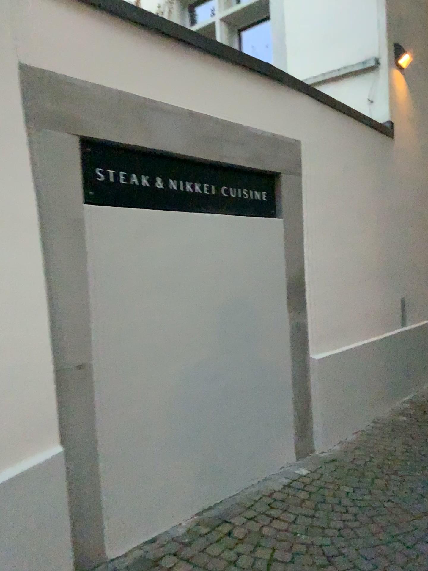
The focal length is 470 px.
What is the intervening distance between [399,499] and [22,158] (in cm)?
251

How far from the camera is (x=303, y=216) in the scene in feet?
10.7

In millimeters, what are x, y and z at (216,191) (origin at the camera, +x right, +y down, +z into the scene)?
(18, -500, 2707)

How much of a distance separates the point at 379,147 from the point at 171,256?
2986mm

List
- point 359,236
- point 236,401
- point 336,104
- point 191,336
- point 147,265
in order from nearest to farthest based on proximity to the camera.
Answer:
point 147,265, point 191,336, point 236,401, point 336,104, point 359,236

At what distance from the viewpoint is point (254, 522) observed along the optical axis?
2.33 m

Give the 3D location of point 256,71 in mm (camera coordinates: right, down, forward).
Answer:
(266, -1276, 2904)

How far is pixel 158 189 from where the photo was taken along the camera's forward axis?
2.41 metres

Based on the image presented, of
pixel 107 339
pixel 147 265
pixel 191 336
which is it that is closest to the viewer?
pixel 107 339

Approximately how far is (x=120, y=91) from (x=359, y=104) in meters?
3.41

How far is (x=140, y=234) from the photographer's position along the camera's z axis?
227 cm

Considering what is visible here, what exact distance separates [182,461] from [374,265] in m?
2.73

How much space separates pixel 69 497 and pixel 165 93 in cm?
192

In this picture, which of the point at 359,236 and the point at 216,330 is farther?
the point at 359,236

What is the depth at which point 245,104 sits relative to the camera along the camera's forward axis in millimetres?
2848

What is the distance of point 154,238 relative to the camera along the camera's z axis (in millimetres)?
2324

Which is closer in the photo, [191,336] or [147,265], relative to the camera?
[147,265]

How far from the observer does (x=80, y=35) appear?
6.69 feet

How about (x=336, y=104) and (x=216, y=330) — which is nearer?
(x=216, y=330)

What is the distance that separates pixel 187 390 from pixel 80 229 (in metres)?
1.00

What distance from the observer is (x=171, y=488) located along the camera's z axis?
2.37m

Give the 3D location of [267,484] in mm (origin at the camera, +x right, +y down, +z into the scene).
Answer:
(315, 1185, 2738)

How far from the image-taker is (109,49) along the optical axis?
2.14 meters
